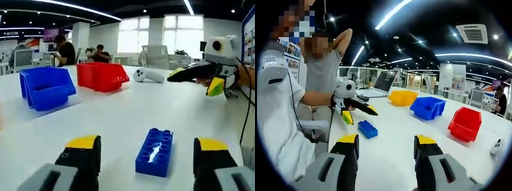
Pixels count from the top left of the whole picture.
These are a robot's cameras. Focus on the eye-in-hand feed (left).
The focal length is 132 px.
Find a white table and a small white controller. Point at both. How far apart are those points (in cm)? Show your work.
White table: at (121, 117), depth ≈ 23.8 cm
Small white controller: at (148, 75), depth ≈ 55.9 cm
Difference in the image plane ≈ 10.7 cm
Depth difference = 55.9 - 23.8 = 32.1 cm
Straight-line distance = sqrt(difference in the image plane^2 + depth difference^2) = sqrt(10.7^2 + 32.1^2) = 33.8 cm
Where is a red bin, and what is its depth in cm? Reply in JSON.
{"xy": [102, 76], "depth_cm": 36.4}
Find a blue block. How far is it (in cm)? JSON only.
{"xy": [154, 152], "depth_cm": 12.1}
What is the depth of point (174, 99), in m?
0.353
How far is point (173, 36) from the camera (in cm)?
479.9
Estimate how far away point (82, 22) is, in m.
5.218
